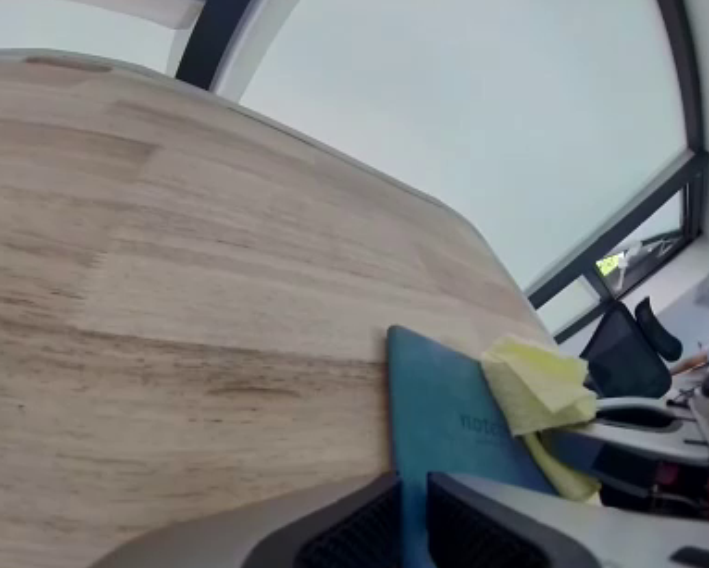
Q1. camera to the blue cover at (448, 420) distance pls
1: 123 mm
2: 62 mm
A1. 1

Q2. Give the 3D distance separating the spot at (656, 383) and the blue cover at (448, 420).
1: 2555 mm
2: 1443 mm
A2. 2

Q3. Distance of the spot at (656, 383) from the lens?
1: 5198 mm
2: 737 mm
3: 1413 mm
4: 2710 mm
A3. 2

